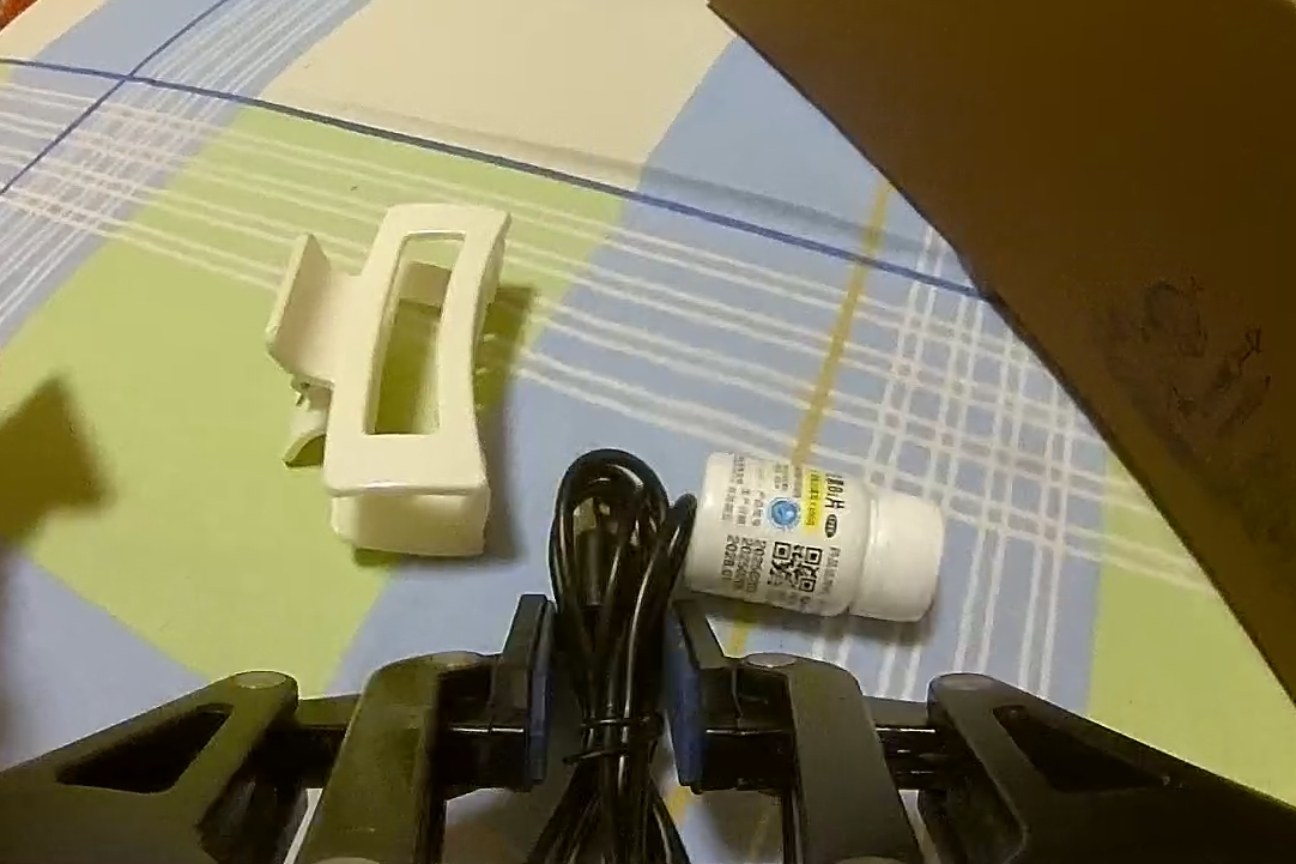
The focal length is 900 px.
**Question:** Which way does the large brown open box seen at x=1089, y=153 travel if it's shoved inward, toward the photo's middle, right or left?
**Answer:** left

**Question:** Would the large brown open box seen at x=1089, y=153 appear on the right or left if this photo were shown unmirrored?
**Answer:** right

